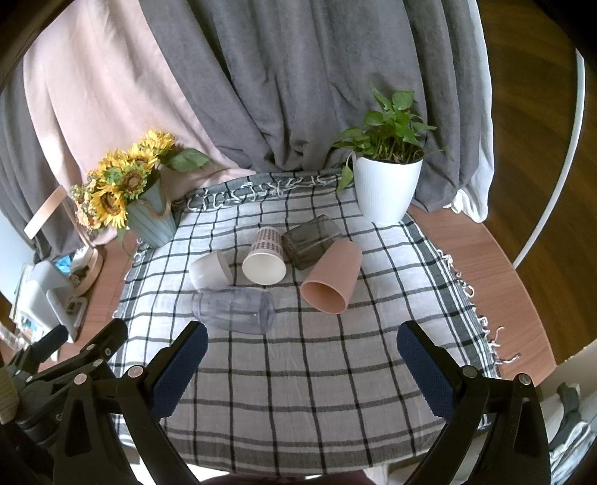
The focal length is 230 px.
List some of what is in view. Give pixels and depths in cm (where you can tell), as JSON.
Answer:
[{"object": "clear plastic cup", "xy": [233, 308]}, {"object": "patterned paper cup", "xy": [266, 257], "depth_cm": 36.5}, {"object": "dark glass tumbler", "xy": [310, 241]}, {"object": "checked cloth", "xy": [299, 381], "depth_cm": 28.8}, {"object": "sunflower pot", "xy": [151, 220], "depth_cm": 45.4}, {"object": "pink cup", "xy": [332, 276], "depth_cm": 31.8}]

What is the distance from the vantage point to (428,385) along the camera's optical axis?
2.80 inches

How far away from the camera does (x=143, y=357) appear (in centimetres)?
32.2

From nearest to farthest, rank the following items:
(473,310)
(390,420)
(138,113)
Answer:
(390,420) < (473,310) < (138,113)

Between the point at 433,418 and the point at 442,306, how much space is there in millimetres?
184

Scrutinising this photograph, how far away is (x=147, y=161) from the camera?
14.42 inches

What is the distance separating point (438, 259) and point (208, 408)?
0.467 meters

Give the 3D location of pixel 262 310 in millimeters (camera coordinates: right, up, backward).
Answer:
(-59, -80, -331)

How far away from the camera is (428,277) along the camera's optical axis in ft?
1.208

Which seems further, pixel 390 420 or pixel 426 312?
pixel 426 312

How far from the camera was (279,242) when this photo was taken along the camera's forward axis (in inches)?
16.08

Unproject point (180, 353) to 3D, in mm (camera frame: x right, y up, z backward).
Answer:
(-50, -40, -79)

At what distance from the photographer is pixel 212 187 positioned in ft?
1.894

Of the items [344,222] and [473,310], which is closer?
[473,310]

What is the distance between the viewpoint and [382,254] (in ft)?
1.367

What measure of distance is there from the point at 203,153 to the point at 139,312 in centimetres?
39.6

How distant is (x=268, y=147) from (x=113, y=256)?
1.887ft

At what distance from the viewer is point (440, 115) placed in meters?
0.326
